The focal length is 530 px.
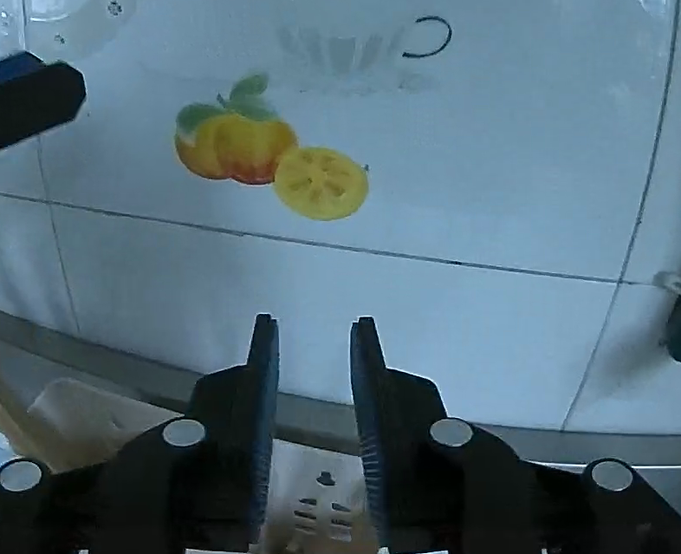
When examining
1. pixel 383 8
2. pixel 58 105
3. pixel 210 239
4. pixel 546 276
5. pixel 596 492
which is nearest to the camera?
pixel 596 492

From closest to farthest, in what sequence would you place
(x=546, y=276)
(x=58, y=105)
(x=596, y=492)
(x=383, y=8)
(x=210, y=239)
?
(x=596, y=492), (x=58, y=105), (x=383, y=8), (x=546, y=276), (x=210, y=239)

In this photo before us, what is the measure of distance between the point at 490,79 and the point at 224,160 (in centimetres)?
13.3

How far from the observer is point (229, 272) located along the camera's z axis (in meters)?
0.291

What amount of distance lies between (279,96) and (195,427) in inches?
7.10

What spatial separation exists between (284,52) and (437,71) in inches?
2.70

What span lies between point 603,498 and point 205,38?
23.4 centimetres

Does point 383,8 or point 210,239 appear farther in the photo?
point 210,239

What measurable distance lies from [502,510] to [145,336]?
30.5 centimetres

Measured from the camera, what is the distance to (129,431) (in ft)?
0.924

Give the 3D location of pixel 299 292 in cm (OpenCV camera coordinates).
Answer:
(-2.2, 0.9, 28.7)

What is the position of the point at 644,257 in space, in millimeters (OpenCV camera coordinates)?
(151, -5, 235)

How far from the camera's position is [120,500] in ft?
0.229

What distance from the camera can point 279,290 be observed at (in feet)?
0.952

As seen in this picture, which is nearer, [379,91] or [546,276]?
[379,91]

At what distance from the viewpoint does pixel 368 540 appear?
0.794 feet

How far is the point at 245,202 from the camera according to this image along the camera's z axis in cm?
26.5

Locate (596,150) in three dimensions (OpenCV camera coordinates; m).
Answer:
(0.115, -0.053, 0.214)

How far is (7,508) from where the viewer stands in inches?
2.53

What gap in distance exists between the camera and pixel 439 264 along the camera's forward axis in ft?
0.856

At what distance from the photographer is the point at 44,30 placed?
9.27 inches
